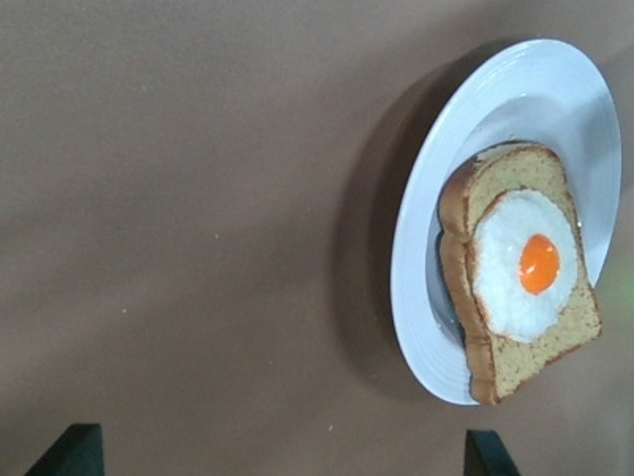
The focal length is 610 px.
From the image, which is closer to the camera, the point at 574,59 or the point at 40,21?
the point at 40,21

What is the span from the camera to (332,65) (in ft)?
0.953

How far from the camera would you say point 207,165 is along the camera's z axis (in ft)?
0.864

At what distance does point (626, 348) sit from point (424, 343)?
0.345m

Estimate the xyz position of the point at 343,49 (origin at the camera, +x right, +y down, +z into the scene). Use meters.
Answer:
(0.013, -0.090, 0.292)

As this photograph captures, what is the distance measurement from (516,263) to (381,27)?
0.496 ft

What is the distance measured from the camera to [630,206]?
51.3cm

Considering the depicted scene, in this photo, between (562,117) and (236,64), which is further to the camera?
(562,117)

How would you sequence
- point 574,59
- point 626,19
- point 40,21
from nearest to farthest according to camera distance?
point 40,21
point 574,59
point 626,19

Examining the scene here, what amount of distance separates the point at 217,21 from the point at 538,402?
0.398 metres

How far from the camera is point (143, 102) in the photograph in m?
0.240

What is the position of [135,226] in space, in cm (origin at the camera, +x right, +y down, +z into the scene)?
(-7.4, -0.5, 25.0)

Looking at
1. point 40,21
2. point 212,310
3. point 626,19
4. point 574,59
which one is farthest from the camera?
point 626,19

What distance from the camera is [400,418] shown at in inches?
15.30

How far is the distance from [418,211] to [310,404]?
0.399 ft

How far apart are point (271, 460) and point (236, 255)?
0.120 m

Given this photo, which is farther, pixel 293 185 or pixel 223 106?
pixel 293 185

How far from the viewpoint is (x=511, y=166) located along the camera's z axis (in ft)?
1.172

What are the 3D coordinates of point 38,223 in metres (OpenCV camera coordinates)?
(-0.103, -0.005, 0.226)

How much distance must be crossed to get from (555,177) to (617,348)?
26.6 cm

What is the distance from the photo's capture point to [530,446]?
19.90 inches

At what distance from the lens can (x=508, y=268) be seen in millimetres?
346

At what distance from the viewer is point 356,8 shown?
291 mm
